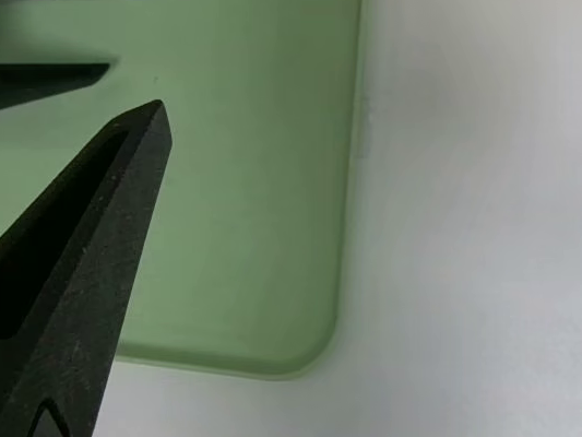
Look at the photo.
Depth comparison between the spot at 276,193 and the spot at 61,311: which is farther? Reply in plain English. The spot at 276,193 lies farther out.
Calculate the distance from the spot at 473,66 to the spot at 276,193. Give it in m. Reply in plain English. Around 0.118 m.
I want to know how far the spot at 455,79 is from the camera. Give it in m. Reply in plain English. I'd estimate 0.343 m.
What distance is the spot at 434,234 from the camera at in m? Reply in plain English. Maybe 0.343 m.
Distance of the spot at 305,295 from the lens in m? Reply in plain English. I'd say 0.360 m.
what is distance of the spot at 473,66 to the camera
Give it in m. Reply in plain English. It's 0.340 m away.
If you stretched a string from the spot at 305,295 straight to the spot at 61,311, how long would it be in m? Reply in plain English. 0.282 m or so.
What's the range from the camera to the spot at 396,42 in m? Reply in plain English. The spot at 396,42 sits about 0.352 m away.
